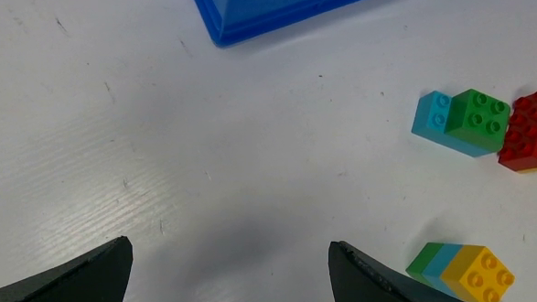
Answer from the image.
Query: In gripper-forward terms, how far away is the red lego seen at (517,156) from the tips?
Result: Approximately 13.9 centimetres.
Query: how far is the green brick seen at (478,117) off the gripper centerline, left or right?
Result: Just about 17.9 centimetres right.
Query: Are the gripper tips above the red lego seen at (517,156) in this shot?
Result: No.
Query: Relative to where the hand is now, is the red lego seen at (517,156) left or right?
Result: That's right.
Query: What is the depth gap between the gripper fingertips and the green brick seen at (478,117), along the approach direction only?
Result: Looks like 13.7 centimetres.
